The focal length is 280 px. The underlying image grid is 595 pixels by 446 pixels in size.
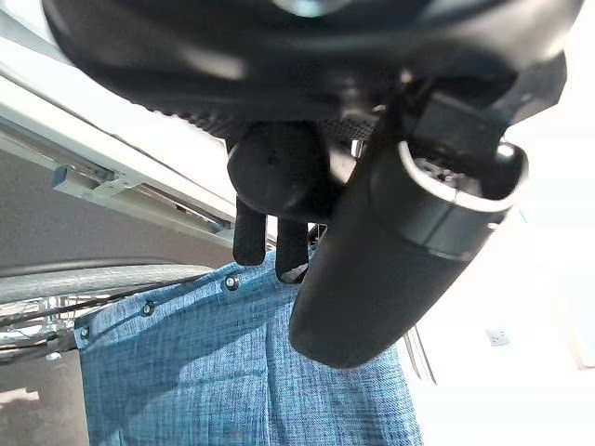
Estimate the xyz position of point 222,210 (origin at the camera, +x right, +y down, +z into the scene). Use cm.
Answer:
(-11.8, -3.0, 37.3)

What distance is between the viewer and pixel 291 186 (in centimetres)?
7.6

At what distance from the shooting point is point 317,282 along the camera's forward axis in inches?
2.84

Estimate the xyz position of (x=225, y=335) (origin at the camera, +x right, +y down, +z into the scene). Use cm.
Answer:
(-7.3, 8.7, 23.9)

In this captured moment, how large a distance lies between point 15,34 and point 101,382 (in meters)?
0.31

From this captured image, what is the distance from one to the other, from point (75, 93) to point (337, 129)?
25.4cm

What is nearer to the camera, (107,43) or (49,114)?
(107,43)

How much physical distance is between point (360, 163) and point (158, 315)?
0.28 m

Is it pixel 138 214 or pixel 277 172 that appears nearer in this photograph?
pixel 277 172

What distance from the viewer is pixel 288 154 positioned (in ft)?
0.24

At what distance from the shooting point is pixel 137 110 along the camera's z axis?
26.2 cm

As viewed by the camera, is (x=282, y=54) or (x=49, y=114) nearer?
(x=282, y=54)

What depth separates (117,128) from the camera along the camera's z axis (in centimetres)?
25.0

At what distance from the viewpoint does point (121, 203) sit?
0.971 ft

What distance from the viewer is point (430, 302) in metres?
0.07

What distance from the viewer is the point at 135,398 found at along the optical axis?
0.27 metres

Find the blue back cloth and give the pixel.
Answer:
[242, 373]

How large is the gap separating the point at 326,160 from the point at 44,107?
0.25m
